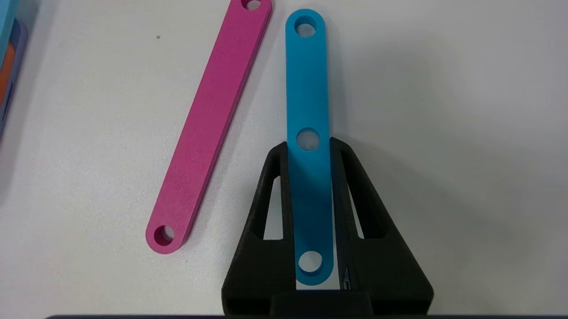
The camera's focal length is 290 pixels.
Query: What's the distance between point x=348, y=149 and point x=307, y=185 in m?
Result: Taking depth into account, point x=348, y=149 and point x=307, y=185 are 0.023 m apart.
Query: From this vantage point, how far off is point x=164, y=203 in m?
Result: The camera is separated from point x=164, y=203 by 0.129 m.
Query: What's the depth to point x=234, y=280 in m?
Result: The z-distance from the camera to point x=234, y=280 is 0.076 m.
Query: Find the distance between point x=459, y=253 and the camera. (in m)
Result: The range from the camera to point x=459, y=253 is 0.126 m.
